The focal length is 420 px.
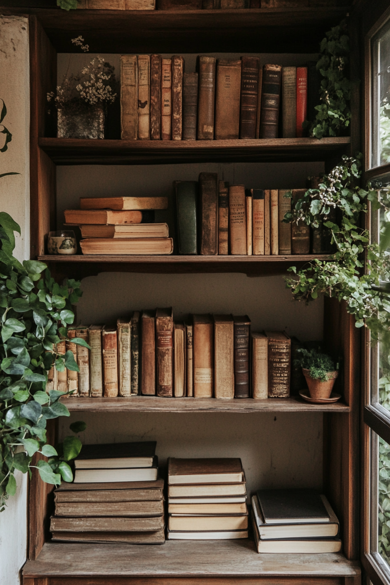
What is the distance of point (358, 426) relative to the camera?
140 cm

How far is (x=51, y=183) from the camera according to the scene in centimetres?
158

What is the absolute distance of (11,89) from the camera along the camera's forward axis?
1.36 meters

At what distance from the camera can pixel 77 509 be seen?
1.48m

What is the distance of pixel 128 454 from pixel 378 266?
1083 millimetres

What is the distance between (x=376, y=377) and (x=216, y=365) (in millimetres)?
516

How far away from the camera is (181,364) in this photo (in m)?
1.49

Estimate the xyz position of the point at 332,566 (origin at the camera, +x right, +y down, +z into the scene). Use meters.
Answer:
(0.45, 0.89, 1.37)

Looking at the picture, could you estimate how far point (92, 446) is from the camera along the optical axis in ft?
5.46

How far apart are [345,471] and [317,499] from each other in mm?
223

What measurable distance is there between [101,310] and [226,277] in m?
0.52

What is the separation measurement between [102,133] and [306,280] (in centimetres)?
83

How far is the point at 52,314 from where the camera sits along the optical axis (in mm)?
1305

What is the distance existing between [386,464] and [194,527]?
702 mm

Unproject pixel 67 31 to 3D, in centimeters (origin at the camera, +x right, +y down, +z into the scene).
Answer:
(-44, -90, 146)

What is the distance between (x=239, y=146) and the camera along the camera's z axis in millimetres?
1369

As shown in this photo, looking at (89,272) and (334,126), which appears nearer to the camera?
(334,126)

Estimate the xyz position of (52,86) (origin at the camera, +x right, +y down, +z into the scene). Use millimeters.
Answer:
(-522, -753, 1545)

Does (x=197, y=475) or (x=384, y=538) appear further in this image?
(x=197, y=475)

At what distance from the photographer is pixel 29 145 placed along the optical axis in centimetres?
139
